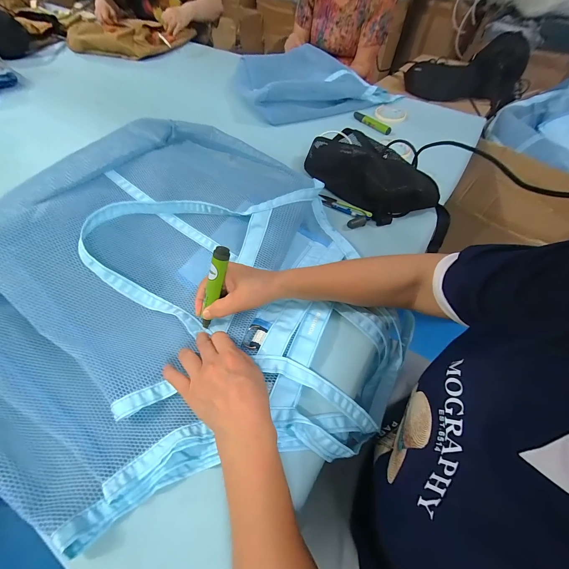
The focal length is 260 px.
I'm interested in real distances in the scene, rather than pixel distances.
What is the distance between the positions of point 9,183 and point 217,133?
46.8 centimetres

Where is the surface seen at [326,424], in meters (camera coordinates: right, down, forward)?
(0.047, 0.159, 0.299)

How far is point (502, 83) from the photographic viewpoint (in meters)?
0.91

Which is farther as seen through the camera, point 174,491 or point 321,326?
point 321,326

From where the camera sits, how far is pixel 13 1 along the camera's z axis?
3.502ft

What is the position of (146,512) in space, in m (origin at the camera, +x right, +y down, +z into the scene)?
(-0.134, 0.221, 0.254)

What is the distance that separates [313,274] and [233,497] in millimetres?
240

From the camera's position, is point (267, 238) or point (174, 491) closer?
point (174, 491)

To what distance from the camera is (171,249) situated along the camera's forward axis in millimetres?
405

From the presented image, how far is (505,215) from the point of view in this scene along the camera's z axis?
81.7cm

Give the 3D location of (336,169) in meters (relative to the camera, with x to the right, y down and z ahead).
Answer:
(0.104, -0.230, 0.526)

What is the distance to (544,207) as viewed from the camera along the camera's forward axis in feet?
2.43

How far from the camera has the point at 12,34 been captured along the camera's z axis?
884 millimetres

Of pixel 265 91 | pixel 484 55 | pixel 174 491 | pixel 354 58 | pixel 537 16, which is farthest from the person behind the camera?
pixel 537 16

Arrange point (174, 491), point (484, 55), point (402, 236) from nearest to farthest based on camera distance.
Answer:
point (174, 491) → point (402, 236) → point (484, 55)

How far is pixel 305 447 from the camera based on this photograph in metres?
0.29

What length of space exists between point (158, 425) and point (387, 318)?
1.058ft

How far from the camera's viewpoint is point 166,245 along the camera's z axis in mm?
406

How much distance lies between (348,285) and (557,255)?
0.19 meters

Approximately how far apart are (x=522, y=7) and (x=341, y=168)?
7.219ft

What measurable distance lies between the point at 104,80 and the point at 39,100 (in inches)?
7.83

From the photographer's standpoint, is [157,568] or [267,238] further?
[267,238]

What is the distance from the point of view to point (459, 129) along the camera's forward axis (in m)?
0.80
